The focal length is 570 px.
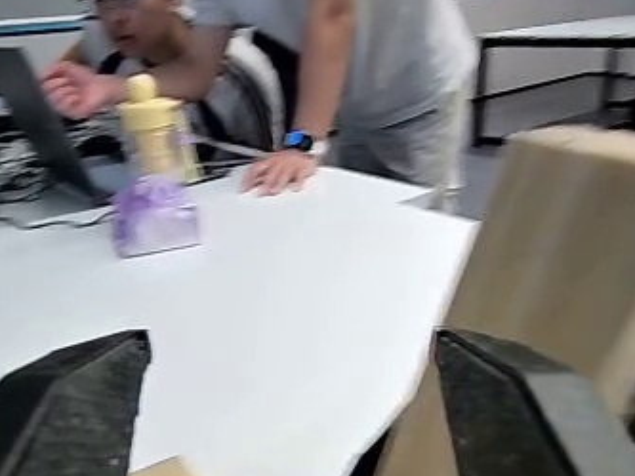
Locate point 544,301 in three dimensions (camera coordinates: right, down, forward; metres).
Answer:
(0.049, 0.014, 0.128)

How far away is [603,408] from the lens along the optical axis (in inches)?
2.68

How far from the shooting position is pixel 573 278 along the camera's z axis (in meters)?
0.124

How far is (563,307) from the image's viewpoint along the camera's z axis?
12.5 centimetres

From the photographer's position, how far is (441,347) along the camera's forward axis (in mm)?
96

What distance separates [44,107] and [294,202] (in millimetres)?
372

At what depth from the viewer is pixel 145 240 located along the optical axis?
706mm

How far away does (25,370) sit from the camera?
72 millimetres

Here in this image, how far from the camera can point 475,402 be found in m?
0.081

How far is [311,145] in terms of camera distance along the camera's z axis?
3.331ft

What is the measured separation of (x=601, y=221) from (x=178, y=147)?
2.393 feet

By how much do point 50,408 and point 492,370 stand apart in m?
0.056

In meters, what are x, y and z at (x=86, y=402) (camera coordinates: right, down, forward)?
(-0.031, 0.022, 0.073)

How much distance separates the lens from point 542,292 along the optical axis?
0.422ft

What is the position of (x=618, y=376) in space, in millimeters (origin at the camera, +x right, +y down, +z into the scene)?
(61, 28, 120)

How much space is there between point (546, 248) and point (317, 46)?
95.9cm
